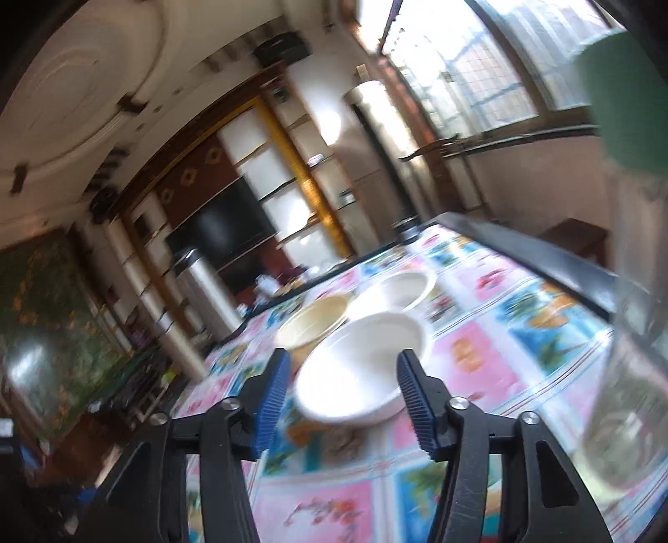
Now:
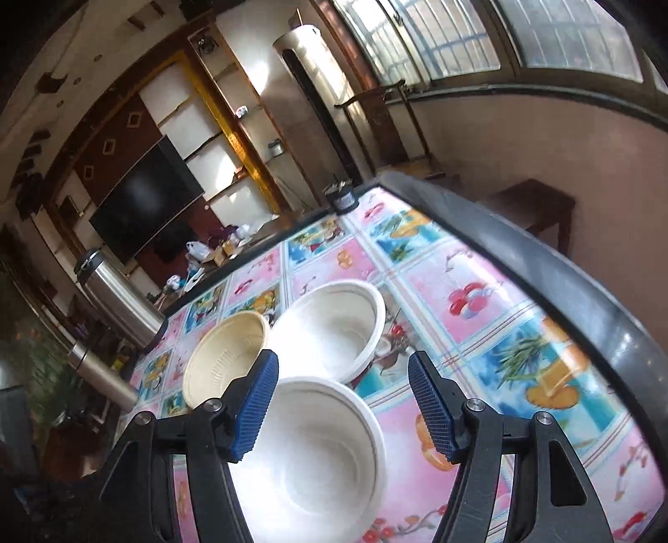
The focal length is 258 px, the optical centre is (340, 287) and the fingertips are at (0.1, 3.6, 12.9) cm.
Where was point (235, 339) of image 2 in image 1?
[319, 317]
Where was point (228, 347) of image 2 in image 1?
[313, 323]
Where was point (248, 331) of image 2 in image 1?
[333, 310]
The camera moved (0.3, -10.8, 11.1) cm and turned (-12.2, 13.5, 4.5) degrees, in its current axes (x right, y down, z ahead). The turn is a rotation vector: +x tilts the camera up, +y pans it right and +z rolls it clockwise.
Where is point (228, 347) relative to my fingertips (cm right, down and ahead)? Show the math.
Match in image 1: (313, 323)
Lens distortion: too large to triangulate
Estimated depth ≈ 33.4 cm
Right of the camera ≈ -15.9 cm
Down from the camera ≈ 8.5 cm
From the fingertips = (right, down, depth) - fingertips = (-15.9, 8.5, 33.4) - (0.1, 3.6, 12.9) = (-16.0, 4.9, 20.5) cm
Would the fingertips close on that exact spot? no
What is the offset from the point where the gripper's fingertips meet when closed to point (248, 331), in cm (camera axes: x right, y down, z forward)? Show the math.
Match in image 1: (333, 310)
Lens distortion: small
With the camera's turn undone = (333, 310) rotated by (12.2, -13.5, -4.5) degrees = (270, 257)
Shift in y = 257 - 331 = -74 px
Pixels from centre = 257 - 287 = -30 px
Depth = (focal length · move down - pixels from centre · move ahead) / shift = (258 · (-10.8) - (-30) · 11.1) / (-74) = (-2786.4 - (-333)) / (-74) = -2453.4 / (-74) = 33.2 cm
Right of the camera ≈ -12.5 cm
Down from the camera ≈ 5.9 cm
From the fingertips = (right, down, depth) - fingertips = (-12.5, 5.9, 33.2) - (0.1, 3.6, 12.9) = (-12.6, 2.3, 20.3) cm
Would the fingertips close on that exact spot? no
